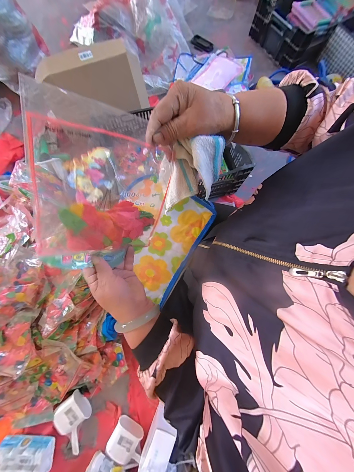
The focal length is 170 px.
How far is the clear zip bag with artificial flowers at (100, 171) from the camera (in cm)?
24.6
